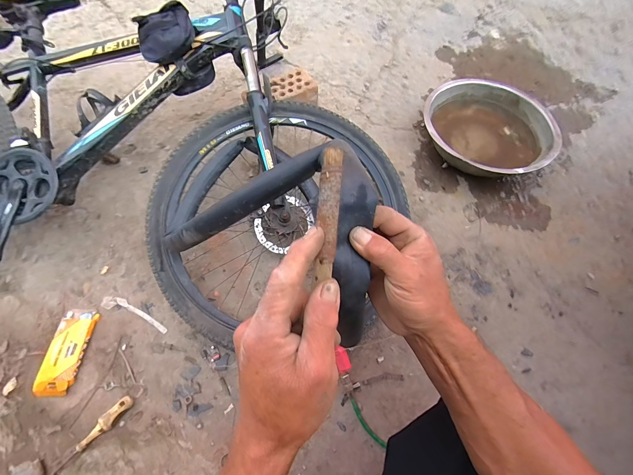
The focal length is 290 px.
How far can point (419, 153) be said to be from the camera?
0.930 meters

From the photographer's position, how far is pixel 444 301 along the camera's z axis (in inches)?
9.70

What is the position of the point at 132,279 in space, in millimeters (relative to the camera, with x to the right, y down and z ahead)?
(-488, 111, 760)

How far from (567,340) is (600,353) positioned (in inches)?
2.98

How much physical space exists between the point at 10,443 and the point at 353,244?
85.8 centimetres

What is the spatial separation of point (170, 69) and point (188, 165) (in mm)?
281

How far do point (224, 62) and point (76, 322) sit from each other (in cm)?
103.5

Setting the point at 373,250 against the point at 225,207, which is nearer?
the point at 373,250

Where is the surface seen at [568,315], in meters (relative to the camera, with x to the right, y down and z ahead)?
(0.639, 0.196, 0.727)

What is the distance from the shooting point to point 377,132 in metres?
0.978

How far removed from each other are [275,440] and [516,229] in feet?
2.903

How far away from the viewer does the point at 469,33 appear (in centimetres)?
120.2

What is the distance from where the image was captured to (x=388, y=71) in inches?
43.82

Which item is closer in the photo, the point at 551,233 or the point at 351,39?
the point at 551,233

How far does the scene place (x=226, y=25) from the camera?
2.529ft

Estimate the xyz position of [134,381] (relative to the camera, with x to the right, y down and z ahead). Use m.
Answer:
(-0.418, 0.329, 0.659)

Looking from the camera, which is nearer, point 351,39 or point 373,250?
point 373,250

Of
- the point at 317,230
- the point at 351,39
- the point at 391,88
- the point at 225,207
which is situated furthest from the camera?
the point at 351,39

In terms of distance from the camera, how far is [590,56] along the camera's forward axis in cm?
115.1

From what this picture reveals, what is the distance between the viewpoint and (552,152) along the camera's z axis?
816mm

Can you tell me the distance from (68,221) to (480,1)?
185.1cm

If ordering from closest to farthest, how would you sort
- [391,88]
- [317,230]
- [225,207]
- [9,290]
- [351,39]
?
[317,230] < [225,207] < [9,290] < [391,88] < [351,39]

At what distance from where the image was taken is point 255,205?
1.359ft
